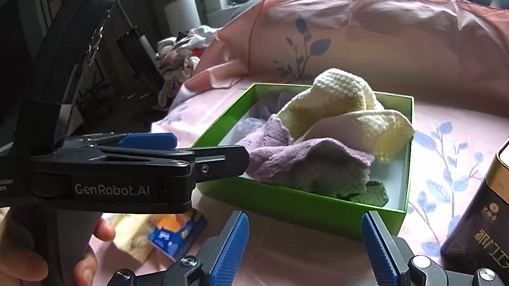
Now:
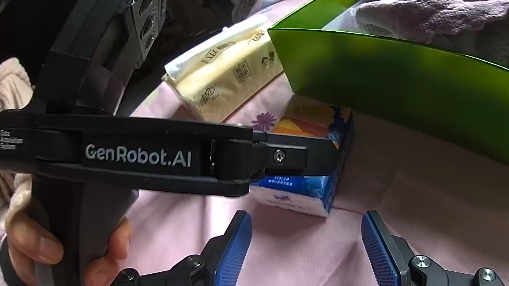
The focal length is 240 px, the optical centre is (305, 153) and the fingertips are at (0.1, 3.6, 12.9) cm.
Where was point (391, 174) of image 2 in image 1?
[254, 247]
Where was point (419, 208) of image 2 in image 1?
[270, 265]
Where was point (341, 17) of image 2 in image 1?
[233, 131]
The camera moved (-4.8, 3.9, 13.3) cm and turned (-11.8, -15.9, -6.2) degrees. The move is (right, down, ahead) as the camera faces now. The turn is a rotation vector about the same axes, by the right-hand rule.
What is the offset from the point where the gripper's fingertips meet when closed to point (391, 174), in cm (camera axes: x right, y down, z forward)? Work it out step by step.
Same point in image 1: (254, 247)
Lens distortion: too large to triangulate
Depth ≈ 14.8 cm
Right of the camera ≈ 5.5 cm
Down from the camera ≈ 1.4 cm
Offset = (right, down, depth) - fingertips = (5.5, 1.4, 14.8) - (0.1, 3.6, 12.9) = (5.4, -2.2, 1.9) cm
Between the fingers? no
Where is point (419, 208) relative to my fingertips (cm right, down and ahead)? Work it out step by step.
Same point in image 1: (270, 265)
Lens distortion: too large to triangulate
Depth ≈ 12.9 cm
Right of the camera ≈ 6.8 cm
Down from the camera ≈ 3.2 cm
Offset = (right, down, depth) - fingertips = (6.8, 3.2, 12.9) - (0.1, 3.6, 12.9) = (6.7, -0.4, 0.0) cm
Between the fingers? no
